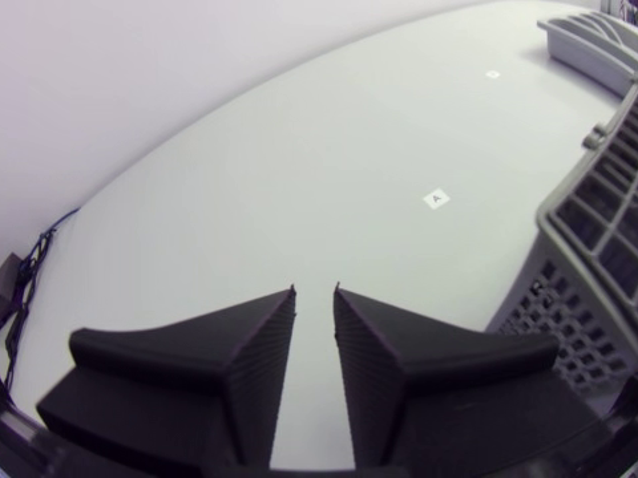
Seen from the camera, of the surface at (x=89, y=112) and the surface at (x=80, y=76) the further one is the surface at (x=89, y=112).
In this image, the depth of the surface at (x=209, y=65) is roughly 40.8 centimeters.
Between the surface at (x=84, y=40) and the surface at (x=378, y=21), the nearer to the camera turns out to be the surface at (x=84, y=40).
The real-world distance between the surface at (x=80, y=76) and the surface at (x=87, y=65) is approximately 2.1 centimeters.
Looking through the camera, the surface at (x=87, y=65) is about 30.4 centimeters away.
